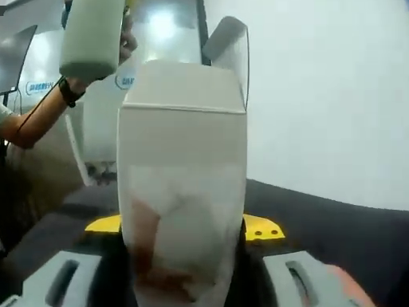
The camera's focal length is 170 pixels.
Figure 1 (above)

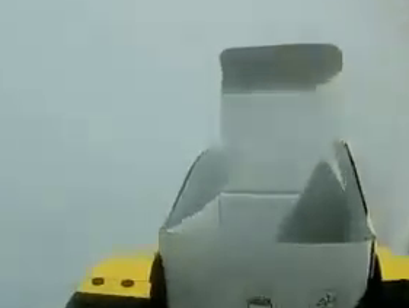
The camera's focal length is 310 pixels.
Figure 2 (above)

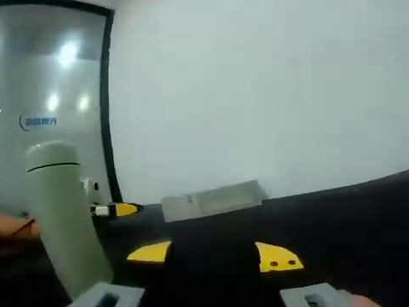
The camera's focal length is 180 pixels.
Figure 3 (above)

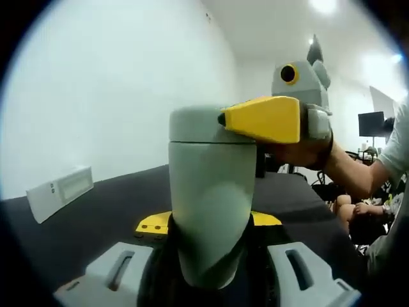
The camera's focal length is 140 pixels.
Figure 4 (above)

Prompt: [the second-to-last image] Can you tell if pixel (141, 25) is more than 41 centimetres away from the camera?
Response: Yep.

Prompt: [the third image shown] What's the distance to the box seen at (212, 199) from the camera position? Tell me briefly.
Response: Depth: 42.4 centimetres.

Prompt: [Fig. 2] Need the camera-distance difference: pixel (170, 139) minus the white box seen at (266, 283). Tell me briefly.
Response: Something like 47.0 centimetres.

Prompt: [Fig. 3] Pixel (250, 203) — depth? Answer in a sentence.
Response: It's 41.8 centimetres away.

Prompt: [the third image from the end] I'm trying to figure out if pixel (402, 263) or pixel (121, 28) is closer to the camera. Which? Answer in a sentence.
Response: Pixel (402, 263) is closer to the camera.

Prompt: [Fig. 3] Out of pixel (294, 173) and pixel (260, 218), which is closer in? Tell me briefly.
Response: Should be pixel (260, 218).

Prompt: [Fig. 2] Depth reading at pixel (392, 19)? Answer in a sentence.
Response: The depth is 91.4 centimetres.

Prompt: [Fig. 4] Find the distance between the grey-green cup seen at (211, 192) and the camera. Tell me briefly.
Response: Roughly 7.0 centimetres from the viewpoint.

